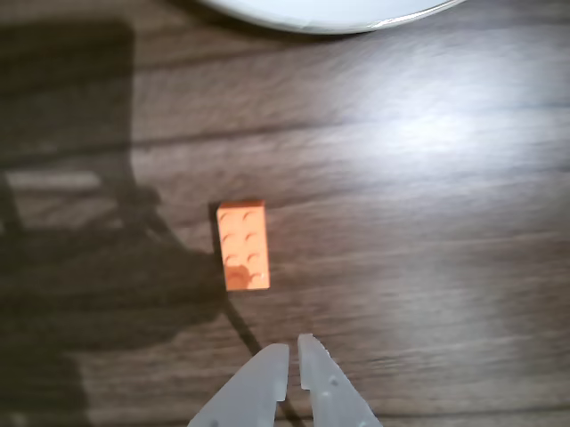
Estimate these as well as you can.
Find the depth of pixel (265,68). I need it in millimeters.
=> It's 102 millimetres away.
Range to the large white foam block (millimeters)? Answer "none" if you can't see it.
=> none
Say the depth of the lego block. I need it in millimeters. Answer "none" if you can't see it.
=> The camera is 109 millimetres from the lego block.
